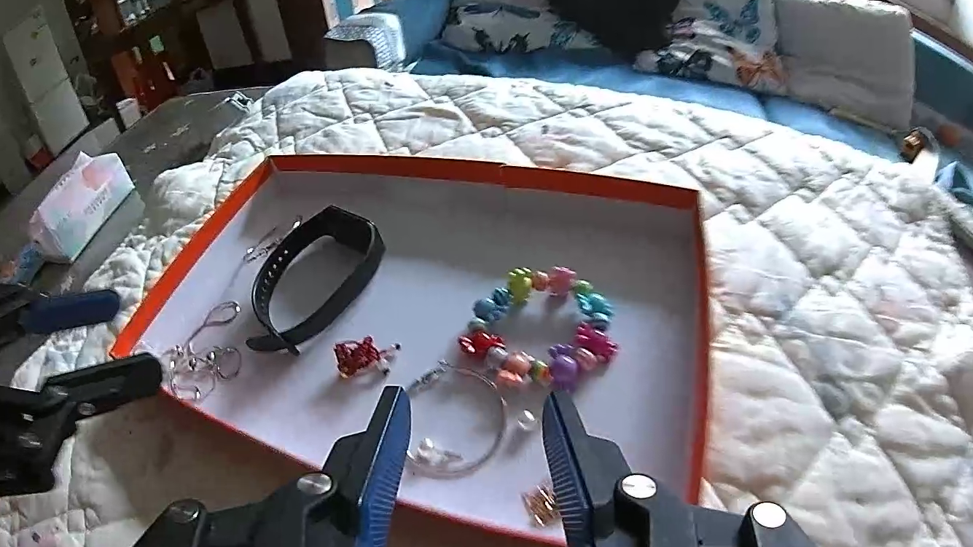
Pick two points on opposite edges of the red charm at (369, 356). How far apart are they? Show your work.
Physical size ~ 2.4 cm
Edge pixels: (336, 359), (394, 354)
Size in the image = sqrt((394 - 336)**2 + (359 - 354)**2) = 58 px
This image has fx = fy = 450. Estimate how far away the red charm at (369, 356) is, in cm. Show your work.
Depth = focal length * physical size / size in the image = 450 * 2.4 / 58 = 18.6 cm
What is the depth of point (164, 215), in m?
0.268
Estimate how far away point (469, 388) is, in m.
0.166
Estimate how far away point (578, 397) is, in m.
0.158
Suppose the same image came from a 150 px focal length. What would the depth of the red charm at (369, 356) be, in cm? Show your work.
Depth = focal length * physical size / size in the image = 150 * 2.4 / 58 = 6.2 cm
